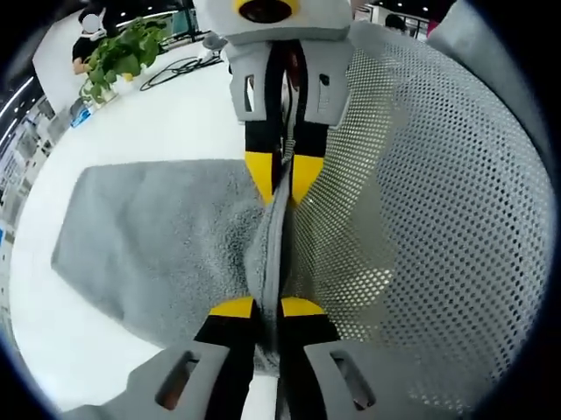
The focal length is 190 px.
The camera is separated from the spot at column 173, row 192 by seventeen centimetres.
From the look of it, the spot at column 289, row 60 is eleven centimetres from the camera.
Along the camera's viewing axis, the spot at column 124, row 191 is eighteen centimetres out.
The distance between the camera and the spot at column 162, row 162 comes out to twenty centimetres.
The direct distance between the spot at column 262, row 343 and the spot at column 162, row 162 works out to twenty-three centimetres.
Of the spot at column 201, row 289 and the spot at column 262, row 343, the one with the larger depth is the spot at column 201, row 289.
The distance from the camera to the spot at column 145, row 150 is twenty-two centimetres.
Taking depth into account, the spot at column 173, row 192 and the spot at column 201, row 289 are ten centimetres apart.
